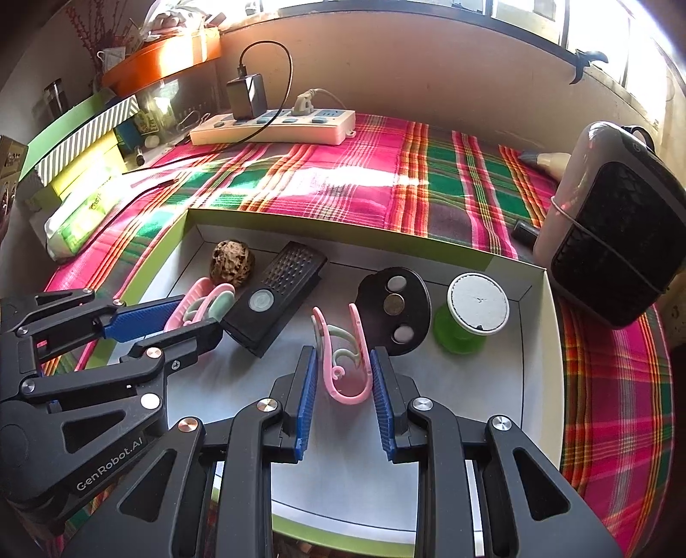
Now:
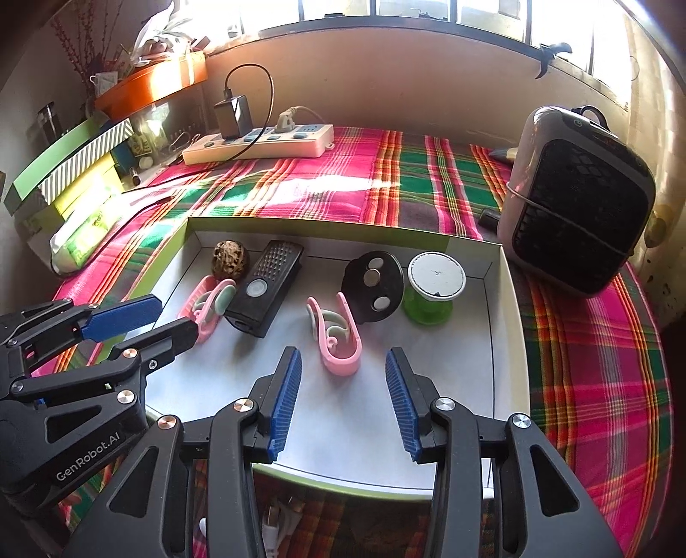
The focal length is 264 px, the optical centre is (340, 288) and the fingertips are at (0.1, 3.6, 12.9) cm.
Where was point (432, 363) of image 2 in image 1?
[462, 398]
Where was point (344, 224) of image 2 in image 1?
[369, 229]
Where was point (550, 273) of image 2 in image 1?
[585, 301]
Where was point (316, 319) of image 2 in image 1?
[321, 336]
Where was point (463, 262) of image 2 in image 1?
[504, 285]
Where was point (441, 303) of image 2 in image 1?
[482, 336]
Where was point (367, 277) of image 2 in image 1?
[389, 303]
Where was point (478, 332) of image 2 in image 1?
[511, 364]
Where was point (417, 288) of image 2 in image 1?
[457, 318]
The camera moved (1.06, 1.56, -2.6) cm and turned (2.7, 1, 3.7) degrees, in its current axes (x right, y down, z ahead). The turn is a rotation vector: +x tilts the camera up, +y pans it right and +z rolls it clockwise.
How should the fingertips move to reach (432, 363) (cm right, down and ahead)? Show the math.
Match in image 1: (462, 398)
Lens distortion: too large to triangulate
Depth by eye ≈ 14.2 cm
Right of the camera ≈ 5.3 cm
Down from the camera ≈ 4.4 cm
Offset = (right, down, depth) - fingertips = (5.3, 4.4, 14.2) - (0.1, 3.6, 12.9) = (5.2, 0.8, 1.3) cm
Between the fingers? no
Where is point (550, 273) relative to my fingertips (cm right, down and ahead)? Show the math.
Match in image 1: (585, 301)
Lens distortion: too large to triangulate
Depth by eye ≈ 15.7 cm
Right of the camera ≈ 16.3 cm
Down from the camera ≈ -1.1 cm
Offset = (right, down, depth) - fingertips = (16.3, -1.1, 15.7) - (0.1, 3.6, 12.9) = (16.2, -4.7, 2.8) cm
Between the fingers? no
